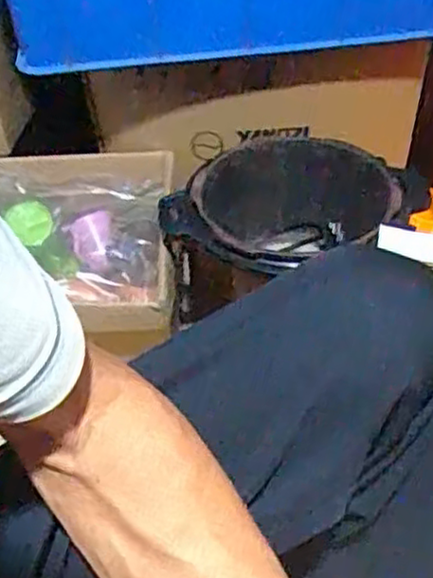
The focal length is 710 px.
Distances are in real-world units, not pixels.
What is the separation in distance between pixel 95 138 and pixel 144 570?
0.80 m

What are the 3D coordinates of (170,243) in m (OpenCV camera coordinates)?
(-0.057, -0.054, 0.865)

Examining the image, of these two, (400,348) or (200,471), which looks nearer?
(200,471)

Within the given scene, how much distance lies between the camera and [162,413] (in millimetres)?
345

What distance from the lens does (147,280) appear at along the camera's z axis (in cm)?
93.1

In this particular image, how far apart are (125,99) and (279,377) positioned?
27.27 inches

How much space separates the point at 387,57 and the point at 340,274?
56.6cm

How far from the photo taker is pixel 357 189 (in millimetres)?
934

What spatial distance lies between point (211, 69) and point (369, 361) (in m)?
0.65

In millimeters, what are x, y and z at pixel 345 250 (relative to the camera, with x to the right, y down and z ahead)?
(81, -24, 447)

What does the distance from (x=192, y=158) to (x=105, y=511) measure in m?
0.74

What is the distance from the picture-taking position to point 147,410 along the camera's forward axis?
1.120 ft

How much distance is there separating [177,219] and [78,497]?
538mm

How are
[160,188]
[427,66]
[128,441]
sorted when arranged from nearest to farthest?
[128,441] < [427,66] < [160,188]

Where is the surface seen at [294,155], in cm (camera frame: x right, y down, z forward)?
(10.3, -17.7, 95.0)

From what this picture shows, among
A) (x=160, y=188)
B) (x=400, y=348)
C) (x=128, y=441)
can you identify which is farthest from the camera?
(x=160, y=188)

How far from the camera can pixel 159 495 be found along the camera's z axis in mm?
327

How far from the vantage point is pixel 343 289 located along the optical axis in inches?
16.97

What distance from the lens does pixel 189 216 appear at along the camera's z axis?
2.770 feet

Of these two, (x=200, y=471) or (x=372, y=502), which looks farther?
(x=372, y=502)

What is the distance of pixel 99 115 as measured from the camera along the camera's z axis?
1016 mm

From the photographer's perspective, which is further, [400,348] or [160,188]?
[160,188]

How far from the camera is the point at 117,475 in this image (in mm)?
327
